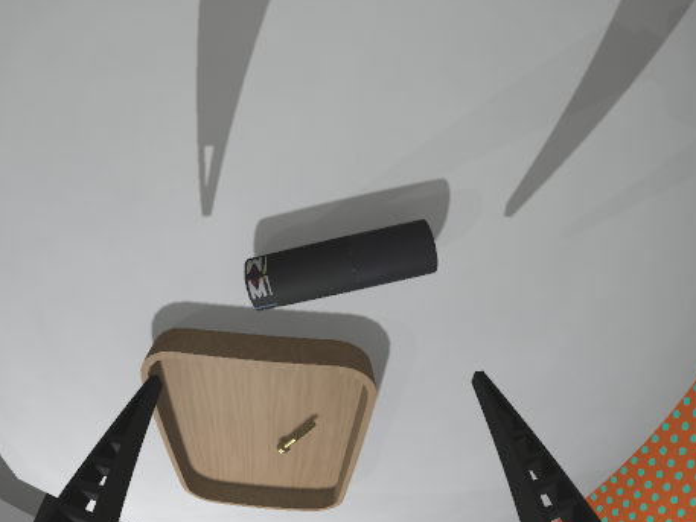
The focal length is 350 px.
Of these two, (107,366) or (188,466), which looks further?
(188,466)

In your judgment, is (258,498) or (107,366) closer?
(107,366)

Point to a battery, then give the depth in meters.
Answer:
[341,265], 0.122 meters

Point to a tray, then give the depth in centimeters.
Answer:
(261, 413), 17.7 centimeters

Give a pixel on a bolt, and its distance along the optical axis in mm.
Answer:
(296, 436), 181 mm

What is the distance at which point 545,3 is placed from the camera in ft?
0.33

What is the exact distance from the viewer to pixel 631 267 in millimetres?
161

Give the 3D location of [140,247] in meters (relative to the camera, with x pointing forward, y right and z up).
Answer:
(0.132, -0.089, 0.007)

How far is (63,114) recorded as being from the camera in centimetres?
10.2

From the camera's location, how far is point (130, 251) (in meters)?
0.13

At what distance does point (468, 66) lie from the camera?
113 millimetres

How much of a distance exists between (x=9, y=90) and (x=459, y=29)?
192 mm

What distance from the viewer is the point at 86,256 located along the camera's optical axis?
131 mm

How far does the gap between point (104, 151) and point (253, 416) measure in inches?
6.09

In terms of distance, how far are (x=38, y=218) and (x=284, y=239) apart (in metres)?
0.12

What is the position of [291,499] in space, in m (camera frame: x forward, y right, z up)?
(0.214, -0.038, -0.176)

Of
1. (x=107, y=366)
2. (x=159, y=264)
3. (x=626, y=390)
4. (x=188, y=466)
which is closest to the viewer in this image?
(x=159, y=264)

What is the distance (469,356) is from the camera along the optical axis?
0.17 meters

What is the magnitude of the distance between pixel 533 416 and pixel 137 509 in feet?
1.23

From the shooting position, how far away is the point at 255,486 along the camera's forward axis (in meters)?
0.22
